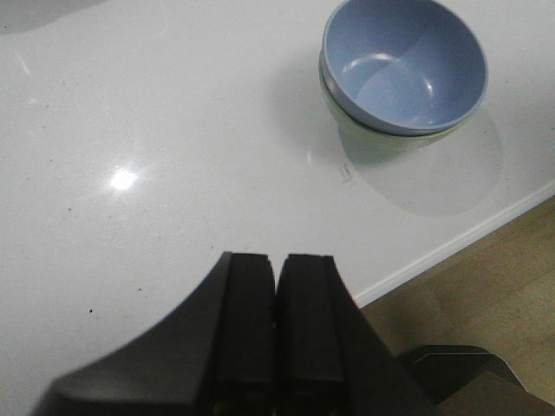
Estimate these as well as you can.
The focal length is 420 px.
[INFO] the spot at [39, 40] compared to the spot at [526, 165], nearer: the spot at [526, 165]
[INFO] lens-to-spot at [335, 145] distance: 38.0cm
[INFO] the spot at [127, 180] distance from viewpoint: 36.5cm
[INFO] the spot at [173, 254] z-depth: 33.9cm
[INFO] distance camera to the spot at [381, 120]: 30.7cm
